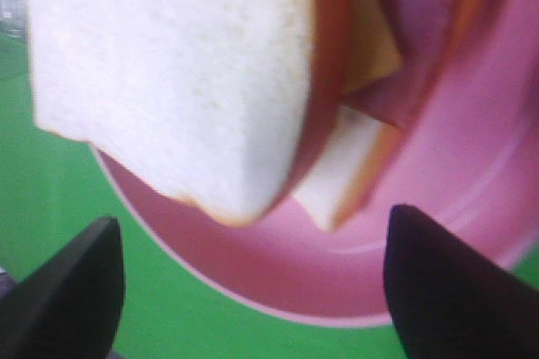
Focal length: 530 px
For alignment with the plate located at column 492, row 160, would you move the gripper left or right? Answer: Right
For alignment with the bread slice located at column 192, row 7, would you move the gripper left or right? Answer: Left
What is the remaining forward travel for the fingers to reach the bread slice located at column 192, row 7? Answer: 4.8cm
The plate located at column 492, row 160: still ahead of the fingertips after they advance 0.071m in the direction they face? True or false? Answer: False
